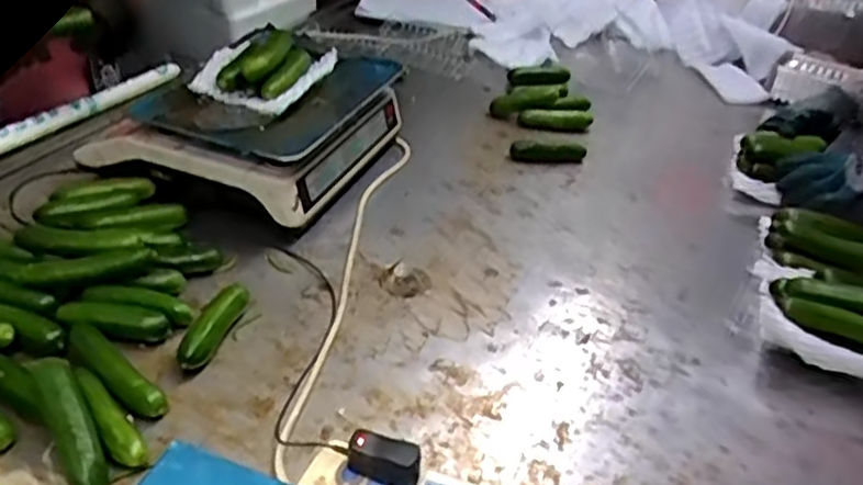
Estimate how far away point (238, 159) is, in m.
0.908
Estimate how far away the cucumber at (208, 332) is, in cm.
72.1
